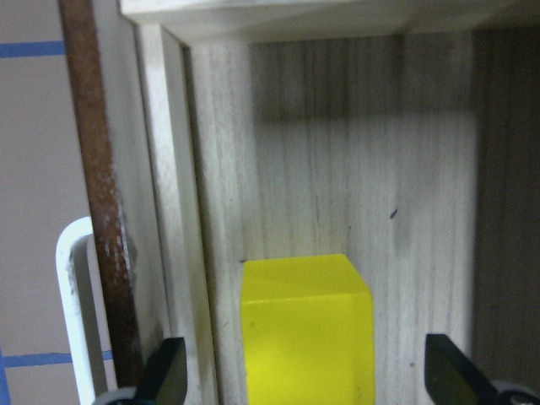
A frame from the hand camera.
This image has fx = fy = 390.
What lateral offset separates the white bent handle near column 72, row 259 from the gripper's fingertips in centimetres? 9.2 to the left
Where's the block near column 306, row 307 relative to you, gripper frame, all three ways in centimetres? 0.0 to the right, then 2.1 up, then 1.3 back
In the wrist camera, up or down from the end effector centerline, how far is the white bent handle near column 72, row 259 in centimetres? 3.6 up
